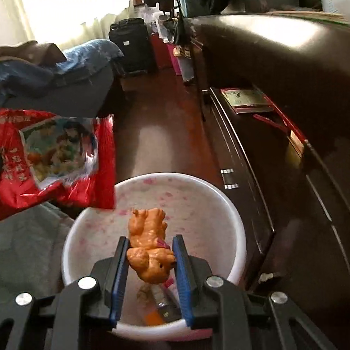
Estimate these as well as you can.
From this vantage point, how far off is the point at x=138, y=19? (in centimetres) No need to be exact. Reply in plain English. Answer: The distance between the lens and the point at x=138, y=19 is 205 centimetres.
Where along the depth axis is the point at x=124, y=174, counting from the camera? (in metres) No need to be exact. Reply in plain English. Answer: The camera sees the point at x=124, y=174 at a depth of 1.04 metres.
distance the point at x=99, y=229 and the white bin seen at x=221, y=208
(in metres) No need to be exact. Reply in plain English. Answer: The 3D distance between the point at x=99, y=229 and the white bin seen at x=221, y=208 comes to 0.18 metres.
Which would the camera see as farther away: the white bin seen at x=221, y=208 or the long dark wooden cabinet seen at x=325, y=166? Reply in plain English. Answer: As for the white bin seen at x=221, y=208 and the long dark wooden cabinet seen at x=325, y=166, the farther away is the white bin.
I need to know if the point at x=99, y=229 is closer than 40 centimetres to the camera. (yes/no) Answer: Yes
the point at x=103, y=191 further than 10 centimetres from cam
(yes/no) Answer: Yes
